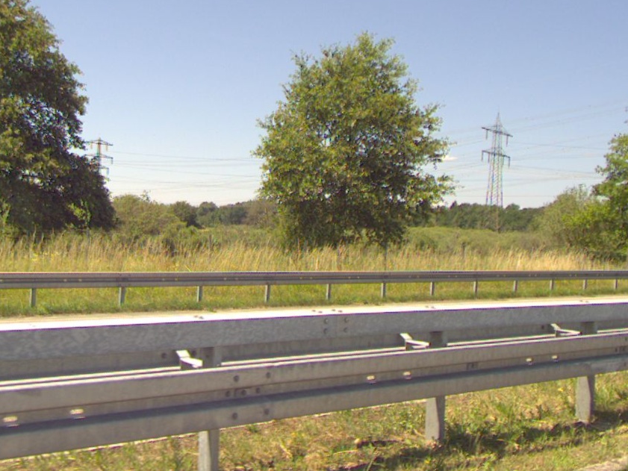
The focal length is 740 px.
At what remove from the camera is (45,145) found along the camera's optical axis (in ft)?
107

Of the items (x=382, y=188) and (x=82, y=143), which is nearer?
(x=382, y=188)

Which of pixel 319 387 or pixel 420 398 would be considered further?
pixel 420 398

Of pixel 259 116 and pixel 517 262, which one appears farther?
pixel 259 116

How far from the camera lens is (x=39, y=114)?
34904mm

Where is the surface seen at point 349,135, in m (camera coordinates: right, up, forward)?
(1.35, 3.97, 31.43)

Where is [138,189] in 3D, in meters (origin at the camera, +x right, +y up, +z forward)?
(-16.68, 4.30, 68.44)

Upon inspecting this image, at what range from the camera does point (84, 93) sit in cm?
3663

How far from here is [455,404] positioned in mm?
6608

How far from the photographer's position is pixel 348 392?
4485 mm

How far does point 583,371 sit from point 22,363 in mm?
4933

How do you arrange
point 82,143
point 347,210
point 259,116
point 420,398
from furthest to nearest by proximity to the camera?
point 82,143, point 259,116, point 347,210, point 420,398

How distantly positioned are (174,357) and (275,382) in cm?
66

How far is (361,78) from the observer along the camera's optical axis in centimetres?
3296

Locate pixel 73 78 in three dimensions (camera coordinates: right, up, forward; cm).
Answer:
(-1213, 771, 3583)

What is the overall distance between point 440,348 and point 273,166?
26091 mm

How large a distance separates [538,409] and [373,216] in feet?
83.6

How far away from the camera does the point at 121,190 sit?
2933 inches

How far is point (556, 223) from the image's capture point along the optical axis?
58702 mm

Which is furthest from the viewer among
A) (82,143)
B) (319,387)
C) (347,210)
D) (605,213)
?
(605,213)

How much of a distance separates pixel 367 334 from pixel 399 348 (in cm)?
26

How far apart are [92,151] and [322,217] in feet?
42.7

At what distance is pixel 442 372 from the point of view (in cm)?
516
